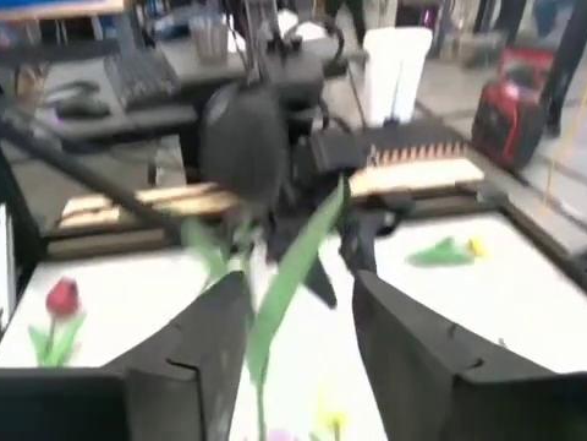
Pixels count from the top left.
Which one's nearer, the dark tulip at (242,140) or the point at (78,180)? dark tulip at (242,140)
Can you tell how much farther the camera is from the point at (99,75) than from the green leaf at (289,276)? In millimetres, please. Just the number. 894
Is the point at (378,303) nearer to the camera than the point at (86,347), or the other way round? point at (378,303)
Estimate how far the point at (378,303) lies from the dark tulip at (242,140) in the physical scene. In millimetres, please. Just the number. 246
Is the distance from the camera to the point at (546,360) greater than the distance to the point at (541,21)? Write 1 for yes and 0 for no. 0
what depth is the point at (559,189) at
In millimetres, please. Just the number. 2407
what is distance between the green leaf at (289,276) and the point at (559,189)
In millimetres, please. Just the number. 2680
